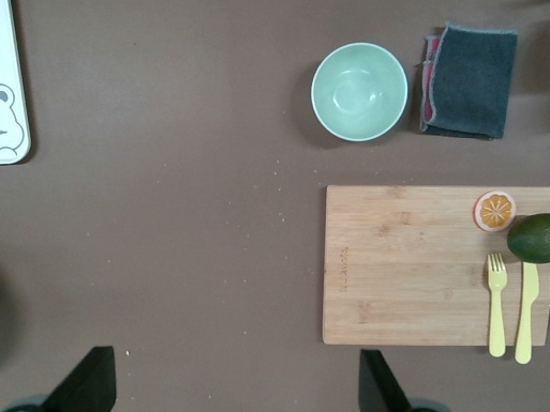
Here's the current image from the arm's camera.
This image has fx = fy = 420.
What is the distance between the camera and the surface at (342, 365) (centimetres)? Digits only.
64
Which is more close to camera, the surface at (374, 361) or the surface at (442, 96)?
surface at (374, 361)
Find the distance between the surface at (256, 48) and the camera. (Unit: centimetres) Digits only.
56
Tell me the distance between the surface at (147, 248) and the surface at (374, 361). (Unit: centimetres) Digits only.
52
